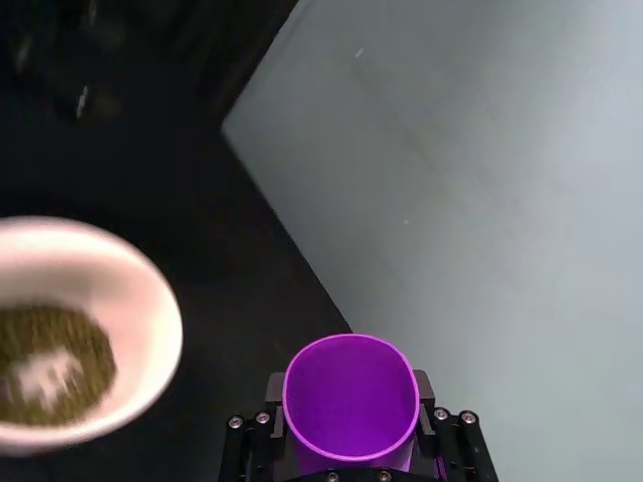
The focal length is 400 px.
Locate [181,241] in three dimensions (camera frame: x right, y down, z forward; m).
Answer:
(-0.147, 0.000, 0.417)

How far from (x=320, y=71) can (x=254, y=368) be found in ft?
2.175

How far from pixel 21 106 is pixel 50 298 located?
23.7 centimetres

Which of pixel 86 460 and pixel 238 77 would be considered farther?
pixel 238 77

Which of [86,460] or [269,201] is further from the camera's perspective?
[269,201]

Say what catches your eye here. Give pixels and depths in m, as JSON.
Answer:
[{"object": "cup", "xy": [350, 401], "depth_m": 0.169}, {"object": "bowl", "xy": [170, 326], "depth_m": 0.263}]

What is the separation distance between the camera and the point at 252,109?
95.3 centimetres

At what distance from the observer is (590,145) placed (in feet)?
1.919

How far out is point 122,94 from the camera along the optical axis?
1.642ft

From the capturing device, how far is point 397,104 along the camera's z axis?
746 mm

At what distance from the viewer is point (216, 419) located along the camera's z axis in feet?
1.068

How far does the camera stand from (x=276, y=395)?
149 millimetres

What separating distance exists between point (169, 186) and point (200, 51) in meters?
0.530

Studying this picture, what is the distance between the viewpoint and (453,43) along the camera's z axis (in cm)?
68.0

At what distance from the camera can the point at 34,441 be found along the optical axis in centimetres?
17.9

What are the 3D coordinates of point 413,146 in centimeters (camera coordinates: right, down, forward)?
(17.2, -17.8, 73.6)

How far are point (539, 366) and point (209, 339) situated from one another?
562 millimetres

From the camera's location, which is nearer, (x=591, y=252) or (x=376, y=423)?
(x=376, y=423)
